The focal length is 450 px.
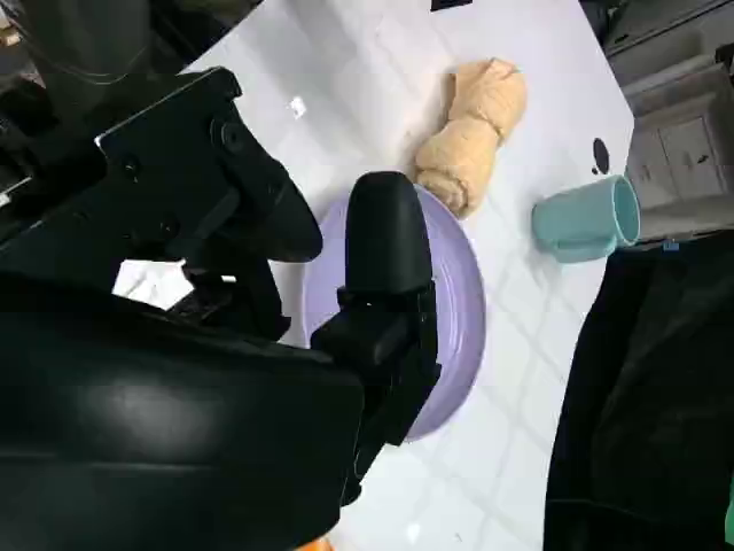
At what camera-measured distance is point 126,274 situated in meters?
0.264

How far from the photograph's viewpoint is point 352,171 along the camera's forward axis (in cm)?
37.9

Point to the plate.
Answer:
(453,303)

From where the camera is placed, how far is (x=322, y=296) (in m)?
0.337

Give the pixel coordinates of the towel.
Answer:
(473,131)

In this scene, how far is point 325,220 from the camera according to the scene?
0.341 meters

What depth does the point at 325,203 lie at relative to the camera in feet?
1.167

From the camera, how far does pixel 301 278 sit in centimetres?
32.3
